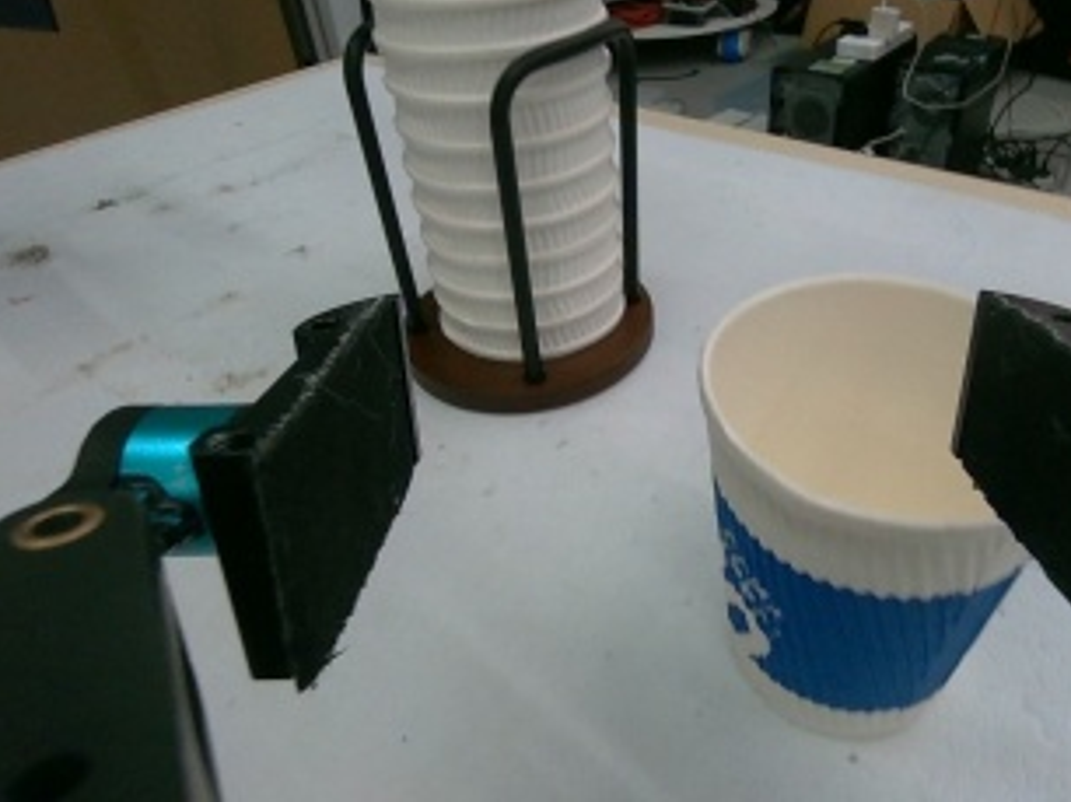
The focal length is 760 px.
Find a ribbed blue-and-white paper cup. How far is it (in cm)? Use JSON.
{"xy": [869, 548], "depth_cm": 13.2}
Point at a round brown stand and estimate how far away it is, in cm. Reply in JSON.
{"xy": [474, 383], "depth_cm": 28.9}
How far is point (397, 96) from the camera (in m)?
0.250
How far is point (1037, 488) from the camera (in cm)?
9.3
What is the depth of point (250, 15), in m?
1.842
